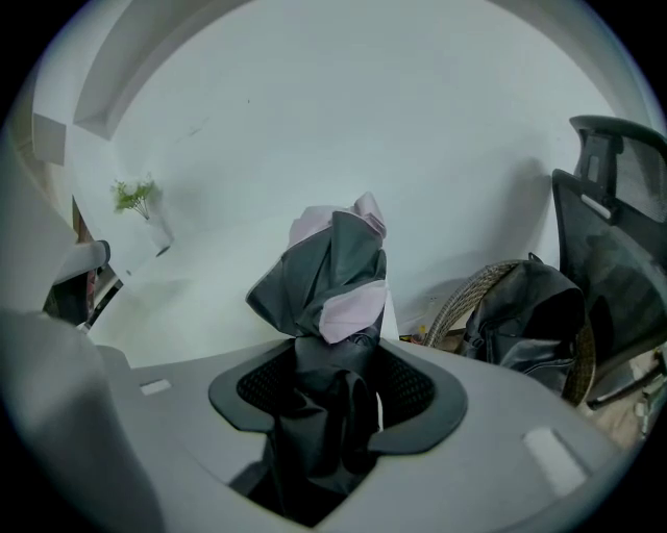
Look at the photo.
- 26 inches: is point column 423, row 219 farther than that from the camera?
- no
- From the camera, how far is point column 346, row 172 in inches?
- 12.3 inches
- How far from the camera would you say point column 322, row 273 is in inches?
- 4.2 inches
